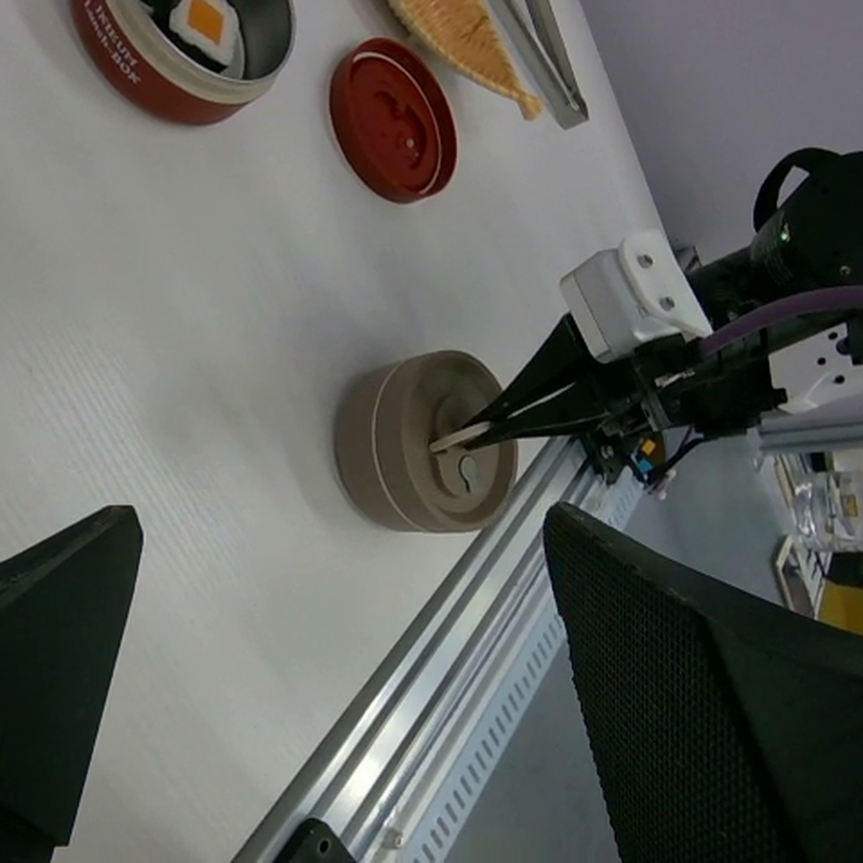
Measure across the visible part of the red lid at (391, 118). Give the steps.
Real size ≈ 11.5 cm
Edges: (356, 48), (430, 195)
Size in the image = √((430 - 356)² + (195 - 48)²) = 165 px
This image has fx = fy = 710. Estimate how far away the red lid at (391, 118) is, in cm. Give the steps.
Distance = focal length × real size / size in the image = 710 × 11.5 / 165 = 49.5 cm
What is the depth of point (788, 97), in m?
0.745
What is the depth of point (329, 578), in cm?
43.9
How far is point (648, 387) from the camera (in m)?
0.329
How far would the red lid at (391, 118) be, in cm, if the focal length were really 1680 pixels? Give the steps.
Distance = focal length × real size / size in the image = 1680 × 11.5 / 165 = 117.1 cm
